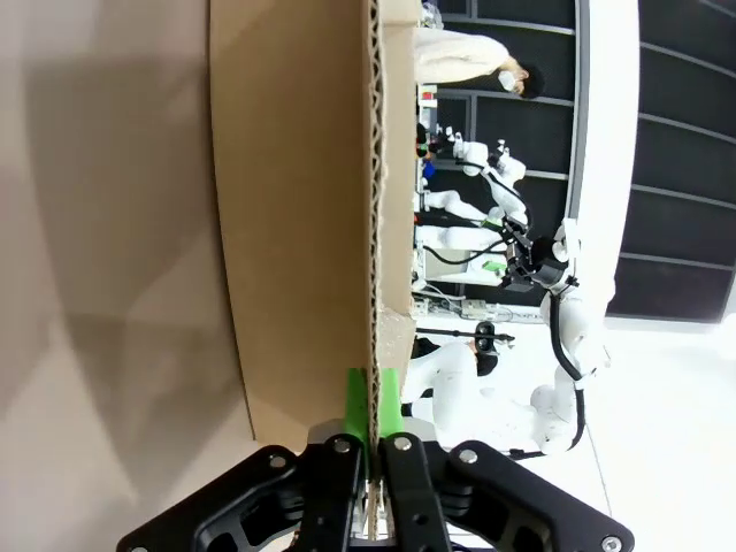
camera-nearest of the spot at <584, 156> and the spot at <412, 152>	The spot at <412, 152>
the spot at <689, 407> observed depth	339.0 cm
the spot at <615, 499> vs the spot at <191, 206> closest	The spot at <191, 206>
